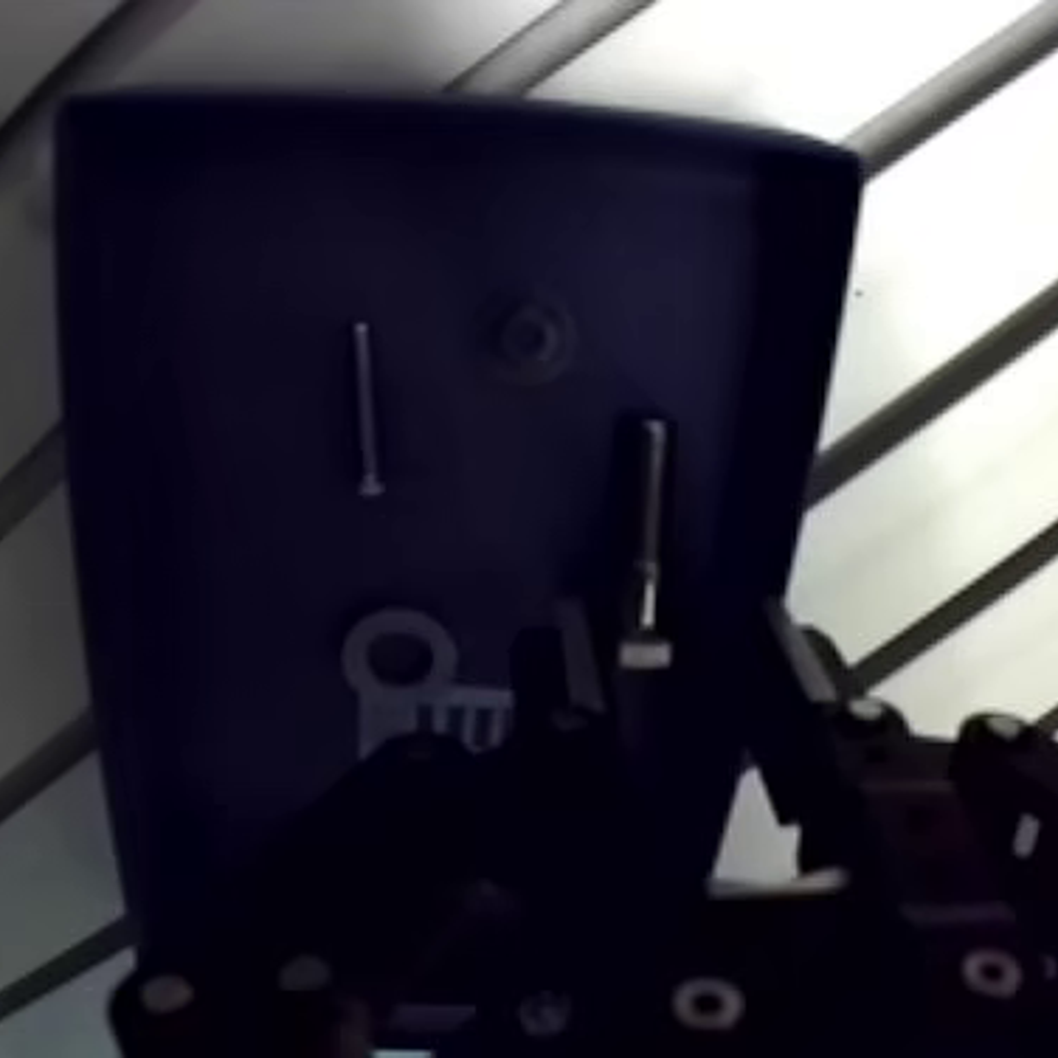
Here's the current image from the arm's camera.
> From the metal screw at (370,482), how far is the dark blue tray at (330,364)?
2.3 cm
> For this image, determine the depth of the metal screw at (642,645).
19.8 cm
